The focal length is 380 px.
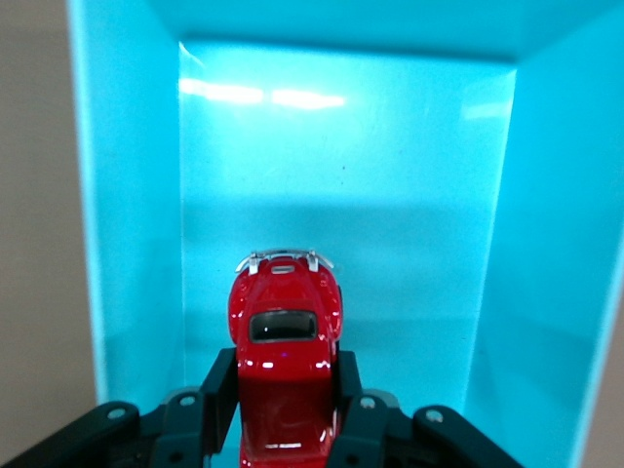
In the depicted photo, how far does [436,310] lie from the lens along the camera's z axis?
0.924 feet

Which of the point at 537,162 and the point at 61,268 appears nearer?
the point at 537,162

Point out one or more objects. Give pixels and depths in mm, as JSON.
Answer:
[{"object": "toy", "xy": [285, 331], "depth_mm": 136}]

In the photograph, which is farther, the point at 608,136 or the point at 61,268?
the point at 61,268

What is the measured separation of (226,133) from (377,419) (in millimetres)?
198

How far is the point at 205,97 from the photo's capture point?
0.790ft

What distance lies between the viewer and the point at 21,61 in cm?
23.2

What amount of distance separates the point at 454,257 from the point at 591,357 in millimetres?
105

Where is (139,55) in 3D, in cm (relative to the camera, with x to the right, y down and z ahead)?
(-8.6, -8.9, 18.5)

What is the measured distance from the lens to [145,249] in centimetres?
20.4

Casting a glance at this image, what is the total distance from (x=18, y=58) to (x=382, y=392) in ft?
0.927

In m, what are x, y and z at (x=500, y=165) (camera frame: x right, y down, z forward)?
(0.130, -0.049, 0.263)

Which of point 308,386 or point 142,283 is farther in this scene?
point 142,283

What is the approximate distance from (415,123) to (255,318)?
181 millimetres

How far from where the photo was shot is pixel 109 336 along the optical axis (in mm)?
172

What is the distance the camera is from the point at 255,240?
262mm

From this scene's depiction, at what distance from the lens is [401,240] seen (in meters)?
0.269

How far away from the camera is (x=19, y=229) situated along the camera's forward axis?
0.827 ft
